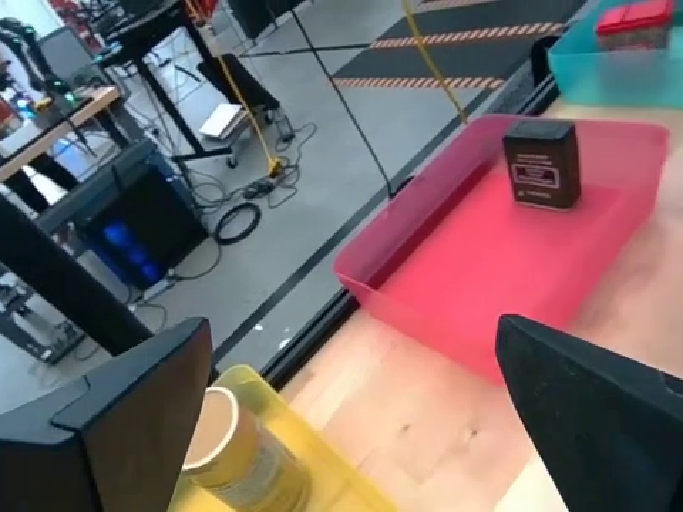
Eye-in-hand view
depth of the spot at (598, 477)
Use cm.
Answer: 7.8 cm
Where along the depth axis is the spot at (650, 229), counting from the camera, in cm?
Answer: 41.2 cm
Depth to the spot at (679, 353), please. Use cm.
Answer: 33.1 cm
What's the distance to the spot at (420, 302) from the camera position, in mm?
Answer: 447 mm
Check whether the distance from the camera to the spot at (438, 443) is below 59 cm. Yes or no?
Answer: yes
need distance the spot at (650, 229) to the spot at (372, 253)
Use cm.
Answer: 24.0 cm
